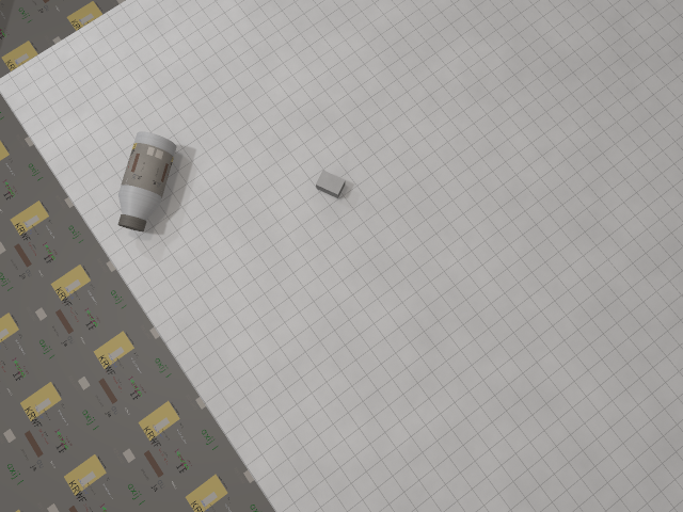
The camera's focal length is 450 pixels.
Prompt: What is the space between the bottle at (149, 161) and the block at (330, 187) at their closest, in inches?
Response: 7.3

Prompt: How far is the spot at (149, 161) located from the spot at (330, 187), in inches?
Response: 8.7

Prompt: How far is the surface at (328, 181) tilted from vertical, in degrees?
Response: 89

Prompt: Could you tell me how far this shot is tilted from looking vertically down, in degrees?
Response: 9

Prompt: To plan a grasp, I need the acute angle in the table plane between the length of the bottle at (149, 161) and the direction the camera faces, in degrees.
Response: 12

